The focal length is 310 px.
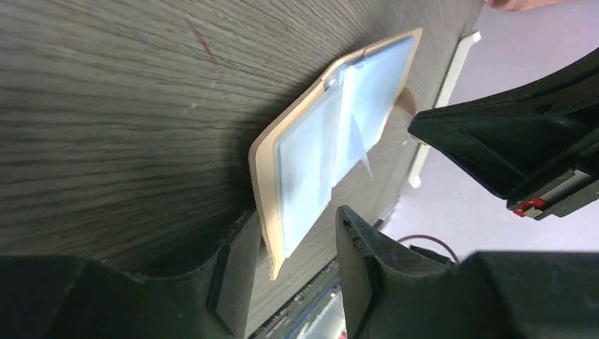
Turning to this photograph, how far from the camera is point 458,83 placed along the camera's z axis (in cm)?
71.6

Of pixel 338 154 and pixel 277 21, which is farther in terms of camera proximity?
pixel 338 154

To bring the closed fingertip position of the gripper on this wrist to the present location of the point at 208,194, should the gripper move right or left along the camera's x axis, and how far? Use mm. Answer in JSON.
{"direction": "left", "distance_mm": 31}

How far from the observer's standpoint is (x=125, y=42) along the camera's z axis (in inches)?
2.58

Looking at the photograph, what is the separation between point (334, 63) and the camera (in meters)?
0.150

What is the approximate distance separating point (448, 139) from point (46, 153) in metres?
0.216

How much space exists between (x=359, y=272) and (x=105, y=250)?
0.232ft

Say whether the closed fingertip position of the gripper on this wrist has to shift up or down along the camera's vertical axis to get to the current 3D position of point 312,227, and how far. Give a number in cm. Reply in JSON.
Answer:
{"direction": "down", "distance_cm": 2.8}

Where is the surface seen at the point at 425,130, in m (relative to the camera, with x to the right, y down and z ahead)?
(0.090, -0.029, 0.216)

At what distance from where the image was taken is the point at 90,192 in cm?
7.4

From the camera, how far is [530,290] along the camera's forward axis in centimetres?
3.2

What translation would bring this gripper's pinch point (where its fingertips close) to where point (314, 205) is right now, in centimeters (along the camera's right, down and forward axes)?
(1.2, 0.3, 4.5)

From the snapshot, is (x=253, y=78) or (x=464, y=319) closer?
(x=464, y=319)

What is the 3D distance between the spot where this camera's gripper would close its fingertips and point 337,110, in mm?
59

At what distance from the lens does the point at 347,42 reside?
0.527ft

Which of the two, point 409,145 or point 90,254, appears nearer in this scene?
point 90,254

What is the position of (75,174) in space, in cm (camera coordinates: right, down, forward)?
(-5.1, 0.1, 6.9)

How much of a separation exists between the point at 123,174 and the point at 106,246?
2.2cm

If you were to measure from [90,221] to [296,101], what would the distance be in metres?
0.087

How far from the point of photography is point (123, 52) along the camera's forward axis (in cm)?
6.6

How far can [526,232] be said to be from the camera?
68.7cm

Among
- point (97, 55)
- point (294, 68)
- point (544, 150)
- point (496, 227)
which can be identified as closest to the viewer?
point (97, 55)

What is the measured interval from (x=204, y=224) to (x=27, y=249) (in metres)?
0.058

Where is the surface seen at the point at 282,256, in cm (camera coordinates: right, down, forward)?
(-1.0, 4.8, 17.4)

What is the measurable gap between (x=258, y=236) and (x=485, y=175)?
16.5 cm

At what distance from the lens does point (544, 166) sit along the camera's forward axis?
0.179 meters

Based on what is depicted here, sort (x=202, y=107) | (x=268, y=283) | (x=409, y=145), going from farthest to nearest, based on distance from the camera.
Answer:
(x=409, y=145)
(x=268, y=283)
(x=202, y=107)
